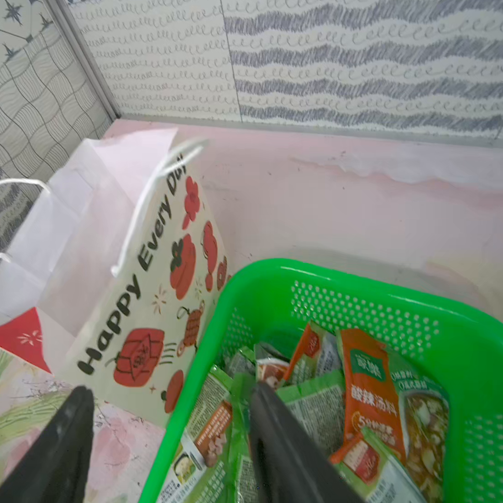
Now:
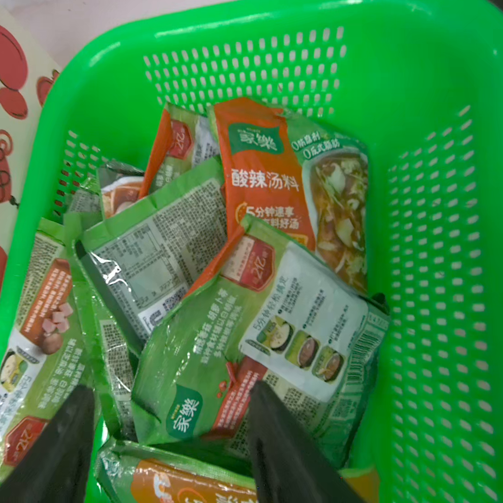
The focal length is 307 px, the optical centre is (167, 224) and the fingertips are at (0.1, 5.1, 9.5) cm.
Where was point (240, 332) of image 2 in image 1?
out of view
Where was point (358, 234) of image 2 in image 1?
[438, 466]
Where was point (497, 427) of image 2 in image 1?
out of view
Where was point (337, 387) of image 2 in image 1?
out of view
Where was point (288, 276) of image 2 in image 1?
[387, 481]
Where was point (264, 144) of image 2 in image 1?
[373, 370]
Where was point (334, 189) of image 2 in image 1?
[421, 421]
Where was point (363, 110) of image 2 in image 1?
[447, 371]
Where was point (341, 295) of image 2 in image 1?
out of view
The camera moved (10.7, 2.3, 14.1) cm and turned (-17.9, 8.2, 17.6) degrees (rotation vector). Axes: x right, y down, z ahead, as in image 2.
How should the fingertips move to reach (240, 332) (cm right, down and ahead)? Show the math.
In image 1: out of view, so can't triangulate
Depth by eye: about 15.9 cm
Right of the camera: about 3.8 cm
Down from the camera: about 5.2 cm
Offset = (right, down, depth) - fingertips = (3.8, 5.2, 15.9) - (0.1, 5.1, 9.5) = (3.7, 0.1, 6.4) cm
Between the fingers? no
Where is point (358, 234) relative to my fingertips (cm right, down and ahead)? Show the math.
In image 1: (438, 466)
Lens distortion: small, but non-square pixels can throw off triangulation
Depth by eye: about 19.7 cm
Right of the camera = (x - centre x) * depth / focal length = (358 - 167) * 19.7 / 307 = 12.3 cm
Down from the camera = (y - centre y) * depth / focal length = (234 - 224) * 19.7 / 307 = 0.6 cm
Offset = (right, down, depth) - fingertips = (12.3, 0.6, 19.7) - (0.1, 5.1, 9.5) = (12.2, -4.5, 10.2) cm
Between the fingers? no
